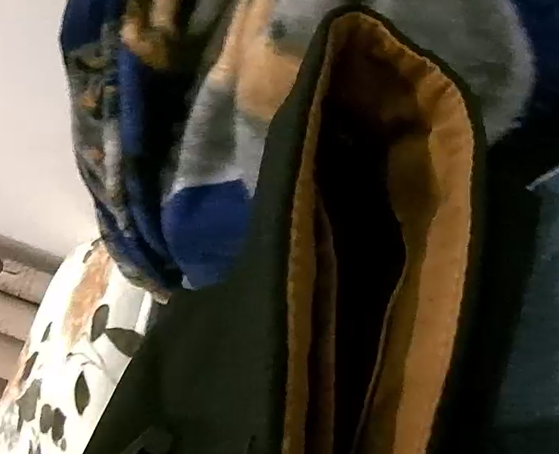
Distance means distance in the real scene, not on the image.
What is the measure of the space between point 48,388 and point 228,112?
0.558 metres

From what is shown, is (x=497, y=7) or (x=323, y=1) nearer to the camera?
(x=497, y=7)

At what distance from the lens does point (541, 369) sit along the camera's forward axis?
10.5 centimetres

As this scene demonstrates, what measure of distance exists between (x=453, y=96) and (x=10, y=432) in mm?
783

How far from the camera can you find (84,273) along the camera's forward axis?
696 millimetres

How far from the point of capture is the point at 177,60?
0.227m

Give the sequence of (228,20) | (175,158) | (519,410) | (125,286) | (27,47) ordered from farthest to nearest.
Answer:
(125,286)
(27,47)
(175,158)
(228,20)
(519,410)

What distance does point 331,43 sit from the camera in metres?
0.093

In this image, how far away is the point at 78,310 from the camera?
2.084 feet

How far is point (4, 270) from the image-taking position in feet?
2.964

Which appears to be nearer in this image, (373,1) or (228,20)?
(373,1)

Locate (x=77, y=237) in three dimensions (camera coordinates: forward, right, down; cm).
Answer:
(85.6, -39.4, 0.6)

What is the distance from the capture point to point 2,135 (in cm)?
60.5

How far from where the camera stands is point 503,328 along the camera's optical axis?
0.405 feet

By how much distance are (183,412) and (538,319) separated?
19.8 cm

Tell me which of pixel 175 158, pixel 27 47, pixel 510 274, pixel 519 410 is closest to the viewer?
pixel 519 410

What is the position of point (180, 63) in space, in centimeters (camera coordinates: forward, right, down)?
(22.9, -5.1, -8.7)

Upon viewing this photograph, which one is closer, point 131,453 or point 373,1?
point 373,1

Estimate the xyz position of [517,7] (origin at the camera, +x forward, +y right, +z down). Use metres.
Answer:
(0.114, 0.066, -0.068)

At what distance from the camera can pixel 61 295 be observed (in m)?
0.733

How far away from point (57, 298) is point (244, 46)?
27.56 inches

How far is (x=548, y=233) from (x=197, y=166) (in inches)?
7.07

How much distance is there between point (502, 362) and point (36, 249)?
1.031m
